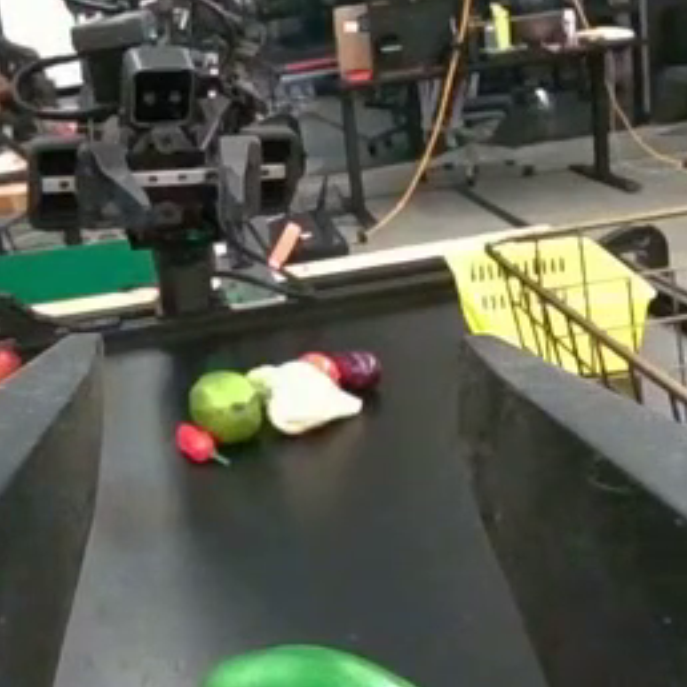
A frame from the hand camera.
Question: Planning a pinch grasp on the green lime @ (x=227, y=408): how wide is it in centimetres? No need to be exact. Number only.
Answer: 5

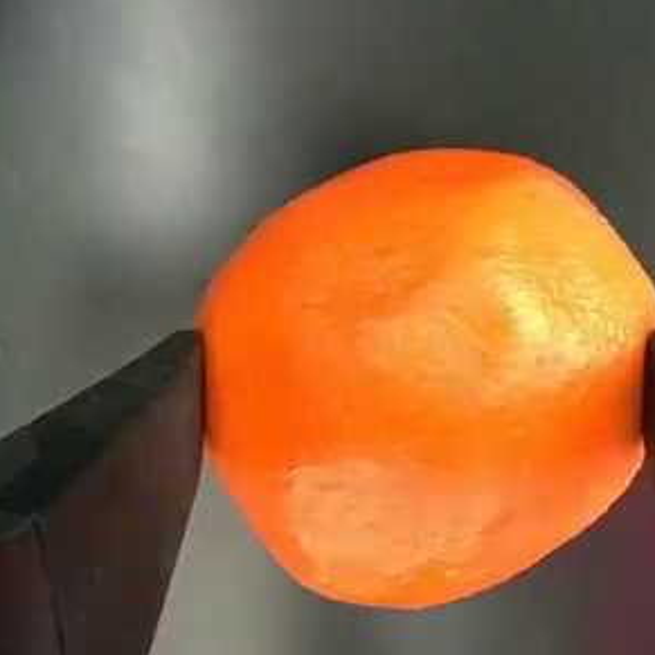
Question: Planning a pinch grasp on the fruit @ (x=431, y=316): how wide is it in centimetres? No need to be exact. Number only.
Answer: 7

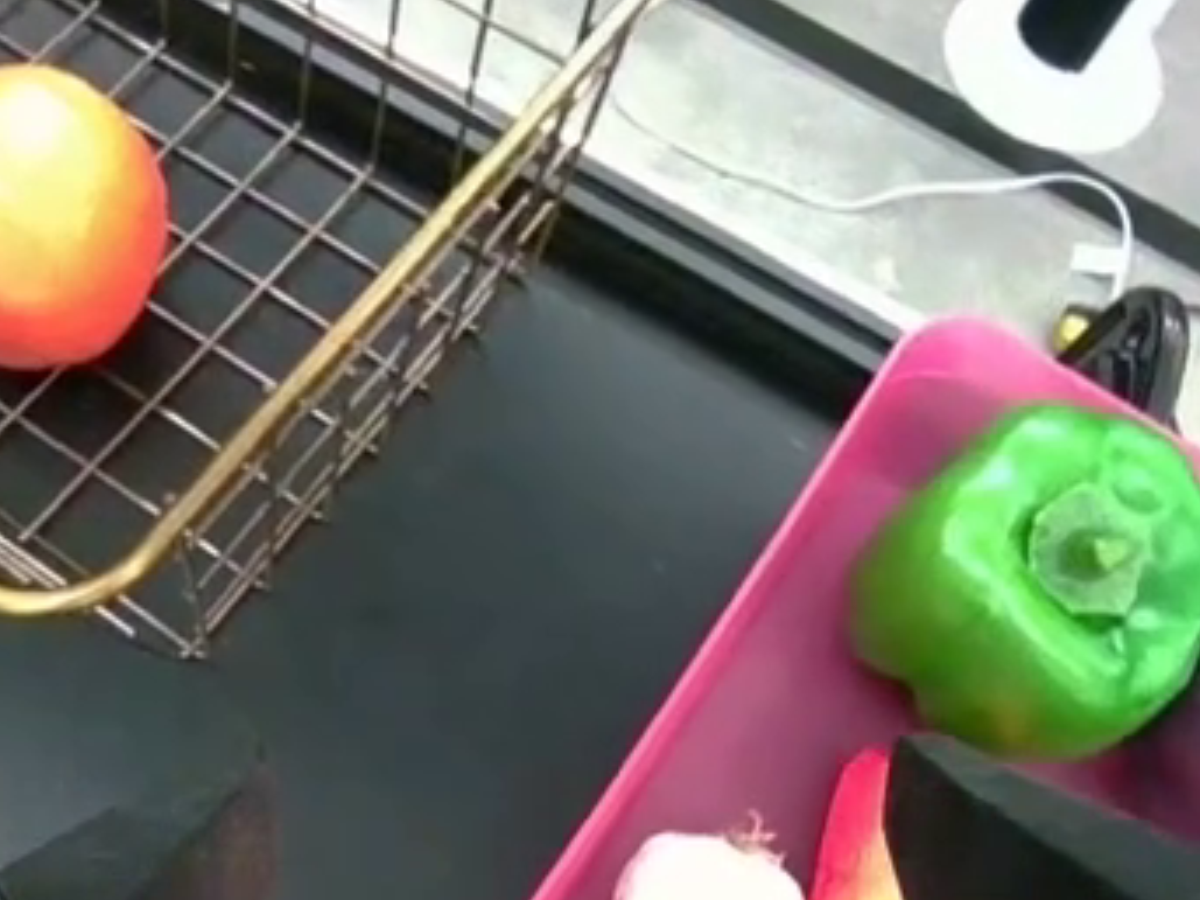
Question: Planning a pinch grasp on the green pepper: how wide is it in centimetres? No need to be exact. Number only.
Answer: 8

